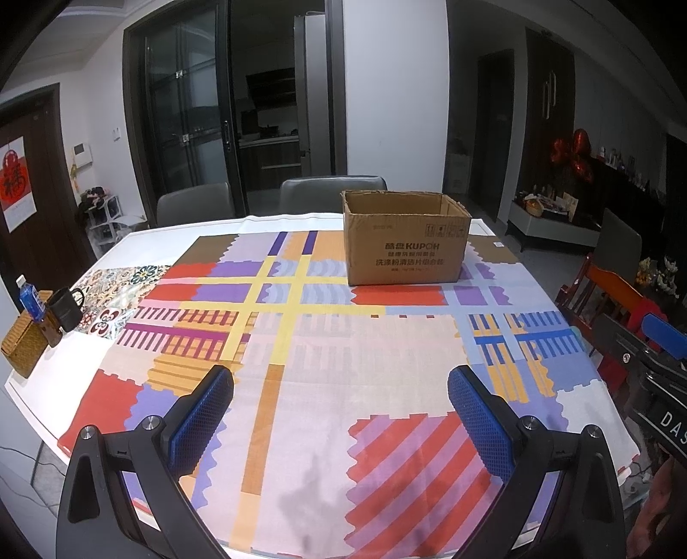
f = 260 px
Depth-wise, point column 460, row 139 or point column 261, row 240: which comes first? point column 261, row 240
Straight-line distance, point column 369, row 494 to point column 348, row 247? 0.393 m
Tell me if point column 348, row 247 is farther away than point column 360, row 72. Write 1 for yes and 0 for no. 0
